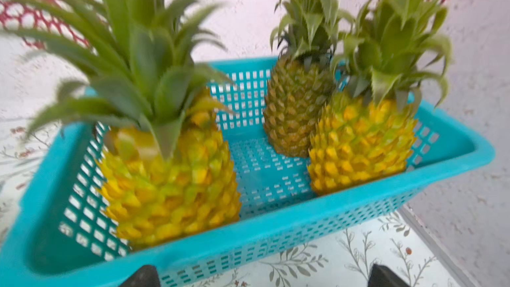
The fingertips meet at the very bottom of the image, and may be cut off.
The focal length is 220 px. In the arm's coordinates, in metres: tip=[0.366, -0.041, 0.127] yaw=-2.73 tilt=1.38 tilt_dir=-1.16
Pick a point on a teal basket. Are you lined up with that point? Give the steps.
Teal basket: at (259, 233)
Going straight down, the gripper lands: below the picture
Offset right in the picture ≈ -0.004 m
Offset up in the picture ≈ 0.027 m
Picture right, in the arm's axes = (cos(yaw), sin(yaw)) = (cos(-2.73), sin(-2.73)) = (-0.916, -0.400)
Picture up, in the arm's axes = (-sin(yaw), cos(yaw)) = (0.400, -0.916)
Move = offset right × picture right + offset up × picture up = -0.004 × (-0.916, -0.400) + 0.027 × (0.400, -0.916) = (0.014, -0.023) m
Target = tip + move = (0.366, -0.041) + (0.014, -0.023) = (0.380, -0.064) m
Length of the move = √(0.014² + (-0.023)²) = 0.027 m
Lined up (within 0.02 m)? 0.027 ≥ 0.02, so no
